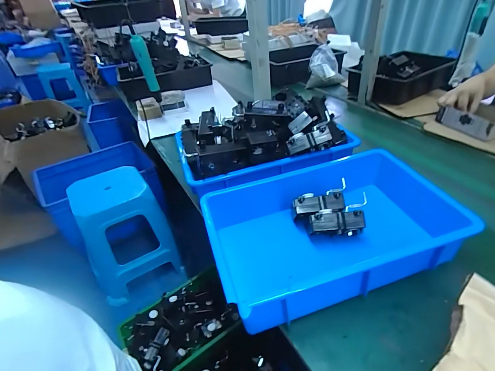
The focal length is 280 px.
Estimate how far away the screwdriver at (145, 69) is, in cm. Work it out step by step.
Opposite edges: (130, 25), (161, 102)
Actual size across the line of sight ~ 25.7 cm
Apparent size = sqrt((161 - 130)**2 + (102 - 25)**2) = 83 px
Distance from the camera = focal length * actual size / apparent size = 280 * 25.7 / 83 = 86.7 cm
